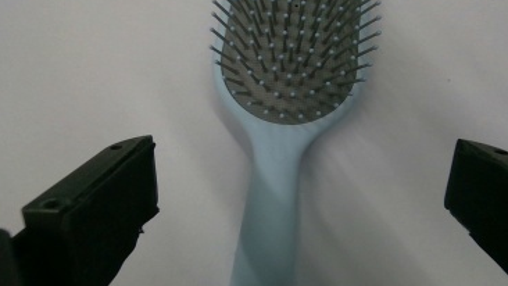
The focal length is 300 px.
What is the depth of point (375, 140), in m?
0.148
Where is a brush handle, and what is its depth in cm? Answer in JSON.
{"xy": [263, 272], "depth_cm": 12.5}
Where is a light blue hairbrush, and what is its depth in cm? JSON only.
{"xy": [293, 36], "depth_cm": 13.0}
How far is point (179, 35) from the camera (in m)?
0.161
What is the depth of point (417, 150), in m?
0.146
